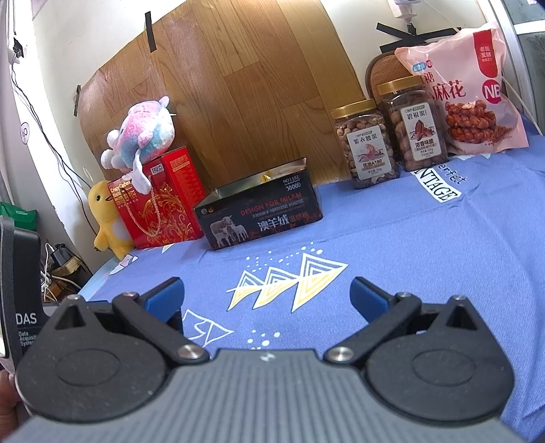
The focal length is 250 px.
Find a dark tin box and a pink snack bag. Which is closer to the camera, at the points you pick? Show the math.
Dark tin box: at (275, 200), depth ≈ 39.4 cm
Pink snack bag: at (458, 68), depth ≈ 28.8 cm
Compare the depths: 28.8 < 39.4
Closer: pink snack bag
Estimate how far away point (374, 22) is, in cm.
38.2
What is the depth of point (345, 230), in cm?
33.0
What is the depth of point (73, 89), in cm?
57.9
